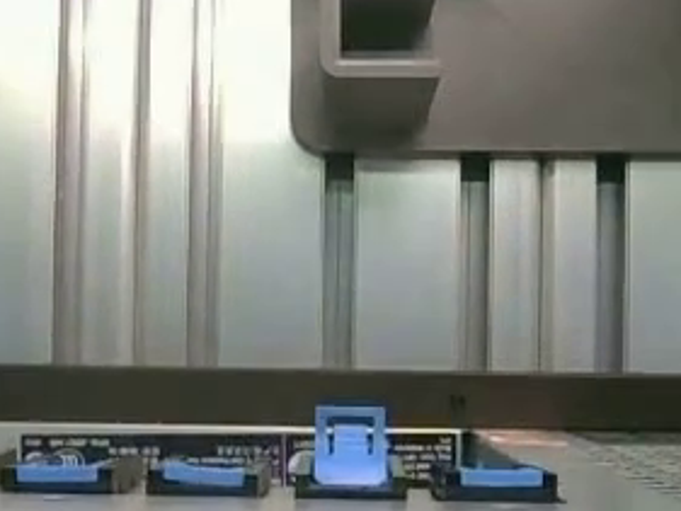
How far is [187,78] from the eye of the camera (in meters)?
0.29

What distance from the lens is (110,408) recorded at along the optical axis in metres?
0.26

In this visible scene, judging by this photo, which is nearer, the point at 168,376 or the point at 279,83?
the point at 168,376

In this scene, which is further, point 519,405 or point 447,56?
point 447,56

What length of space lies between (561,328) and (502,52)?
0.269 feet

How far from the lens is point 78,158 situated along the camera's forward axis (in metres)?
0.28

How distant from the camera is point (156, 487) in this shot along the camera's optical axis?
5.02 inches

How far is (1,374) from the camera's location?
0.27 metres

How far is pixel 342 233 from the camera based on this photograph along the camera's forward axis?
0.933 ft

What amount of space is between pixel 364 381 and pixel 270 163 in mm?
70

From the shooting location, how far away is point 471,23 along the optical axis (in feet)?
0.93

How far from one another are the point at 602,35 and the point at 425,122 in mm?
58

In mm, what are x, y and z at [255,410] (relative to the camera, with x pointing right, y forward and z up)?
(-24, 263, -43)

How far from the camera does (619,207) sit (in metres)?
0.28

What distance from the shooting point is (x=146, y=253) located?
280 mm

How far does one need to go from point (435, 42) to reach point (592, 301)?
0.289 ft

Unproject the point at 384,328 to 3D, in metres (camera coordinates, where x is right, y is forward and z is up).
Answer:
(0.013, 0.278, -0.022)

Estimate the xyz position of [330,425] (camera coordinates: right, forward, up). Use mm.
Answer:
(-2, 151, -27)

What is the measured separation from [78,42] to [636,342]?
0.610 feet

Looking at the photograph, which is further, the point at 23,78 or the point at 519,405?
the point at 23,78

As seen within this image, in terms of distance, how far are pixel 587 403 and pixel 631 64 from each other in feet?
0.33
